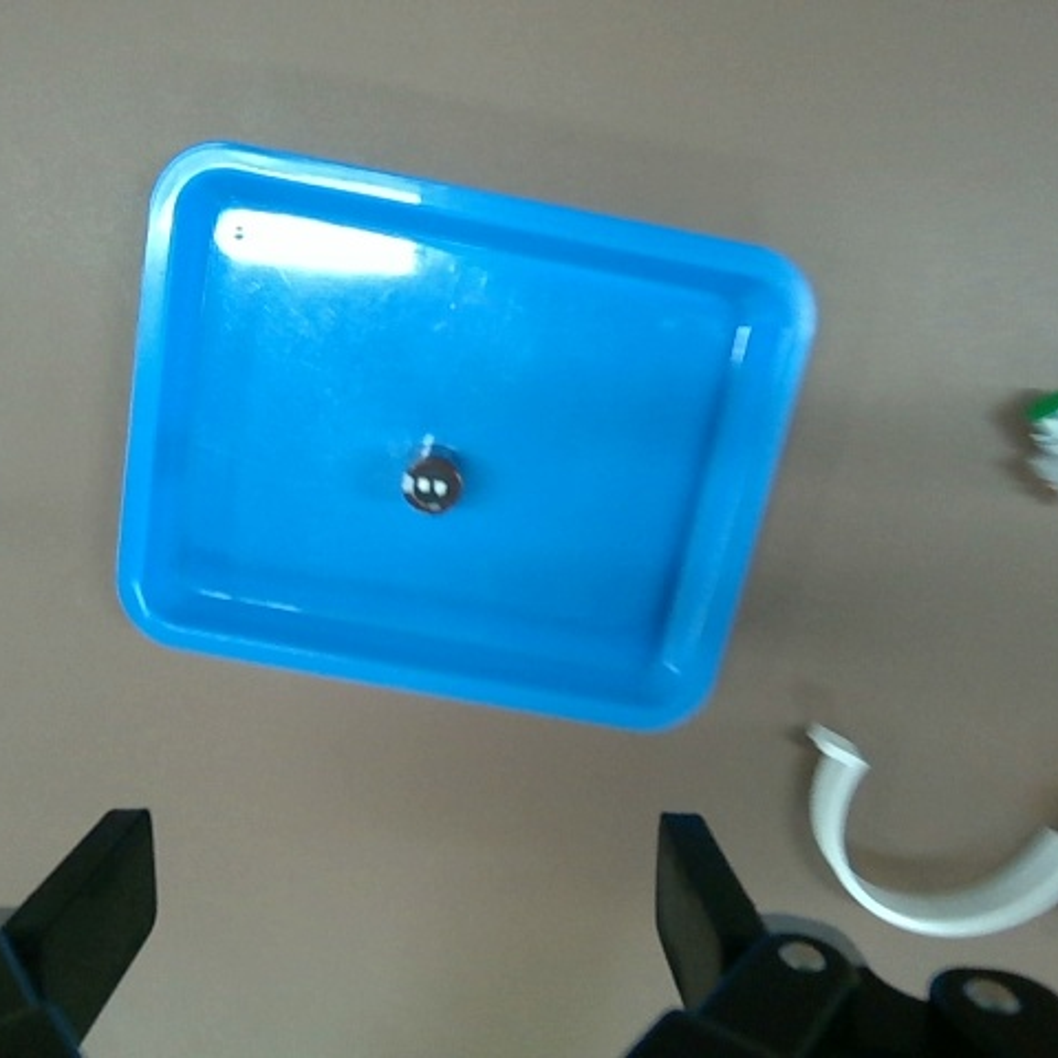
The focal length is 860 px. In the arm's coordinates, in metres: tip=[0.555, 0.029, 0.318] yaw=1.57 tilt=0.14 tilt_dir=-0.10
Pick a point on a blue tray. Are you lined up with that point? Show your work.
Blue tray: pixel (459, 435)
Going straight down, the gripper lands at: (447, 521)
Error right in the picture ~ 0.008 m
Error up in the picture ~ 0.049 m
Picture right, in the arm's axes = (cos(yaw), sin(yaw)) = (cos(1.57), sin(1.57)) = (0.001, 1.000)
Picture up, in the arm's axes = (-sin(yaw), cos(yaw)) = (-1.000, 0.001)
Move = error right * picture right + error up * picture up = 0.008 * (0.001, 1.000) + 0.049 * (-1.000, 0.001) = (-0.049, 0.008) m
Target = tip + move = (0.555, 0.029) + (-0.049, 0.008) = (0.506, 0.037) m
Length of the move = sqrt((-0.049)**2 + 0.008**2) = 0.050 m
Lined up (within 0.02 m)? 0.050 >= 0.02, so no
